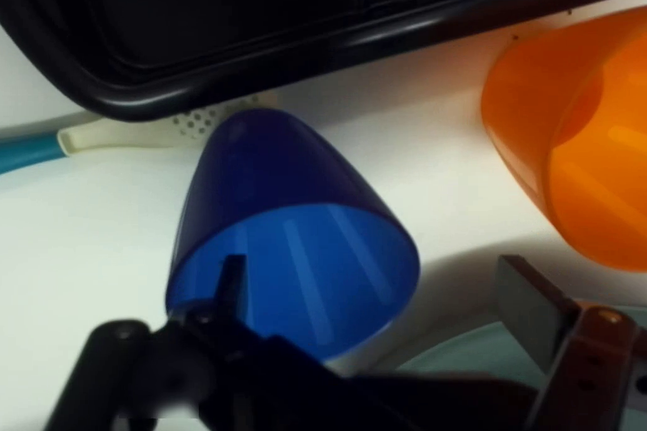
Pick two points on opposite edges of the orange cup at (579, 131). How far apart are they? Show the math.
Actual span: about 7.1 cm
Opposite edges: (579, 23), (579, 252)
Span in the image = 252 - 23 = 229 px
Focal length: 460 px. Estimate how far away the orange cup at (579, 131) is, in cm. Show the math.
Distance = focal length * actual span / span in the image = 460 * 7.1 / 229 = 14.3 cm
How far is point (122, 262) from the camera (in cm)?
22.8
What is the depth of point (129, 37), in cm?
18.1
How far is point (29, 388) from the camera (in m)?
0.264
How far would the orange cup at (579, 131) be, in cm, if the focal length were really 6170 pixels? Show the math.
Distance = focal length * actual span / span in the image = 6170 * 7.1 / 229 = 191.3 cm
